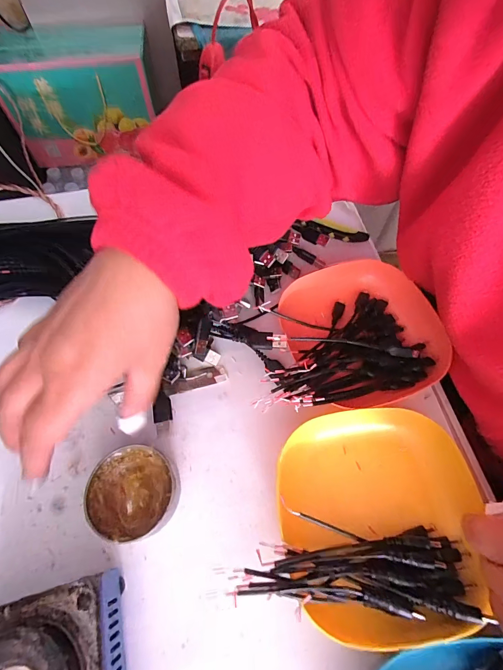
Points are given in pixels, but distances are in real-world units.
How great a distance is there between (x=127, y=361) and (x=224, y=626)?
0.641 ft

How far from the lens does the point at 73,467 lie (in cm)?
29.3

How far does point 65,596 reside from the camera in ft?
0.73

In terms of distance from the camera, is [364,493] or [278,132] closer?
[278,132]

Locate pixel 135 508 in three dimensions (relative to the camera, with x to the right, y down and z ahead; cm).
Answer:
(-8.9, 13.3, 27.8)

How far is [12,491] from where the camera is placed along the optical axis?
28.6 centimetres

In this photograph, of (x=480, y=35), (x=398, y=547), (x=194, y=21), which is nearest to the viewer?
(x=480, y=35)

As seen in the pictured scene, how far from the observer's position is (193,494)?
28.5cm

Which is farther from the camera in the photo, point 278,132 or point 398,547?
point 398,547

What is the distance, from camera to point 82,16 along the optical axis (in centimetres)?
71.9

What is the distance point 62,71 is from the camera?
0.66 metres

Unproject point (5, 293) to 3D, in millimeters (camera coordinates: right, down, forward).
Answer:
(-247, -43, 346)

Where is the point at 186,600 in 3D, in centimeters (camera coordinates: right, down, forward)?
(-4.6, 18.6, 25.7)

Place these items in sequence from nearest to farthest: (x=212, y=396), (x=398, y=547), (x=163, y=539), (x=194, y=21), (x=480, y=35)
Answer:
(x=480, y=35), (x=398, y=547), (x=163, y=539), (x=212, y=396), (x=194, y=21)

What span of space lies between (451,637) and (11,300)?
441 mm

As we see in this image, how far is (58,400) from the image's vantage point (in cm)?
18.9

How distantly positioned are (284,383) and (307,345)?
4.6 centimetres

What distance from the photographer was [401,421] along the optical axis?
280 millimetres

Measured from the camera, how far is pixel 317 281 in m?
0.34

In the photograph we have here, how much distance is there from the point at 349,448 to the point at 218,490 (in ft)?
0.37

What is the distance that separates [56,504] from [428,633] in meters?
0.27

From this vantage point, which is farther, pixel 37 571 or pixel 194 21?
pixel 194 21

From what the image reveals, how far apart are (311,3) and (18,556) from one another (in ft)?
1.44
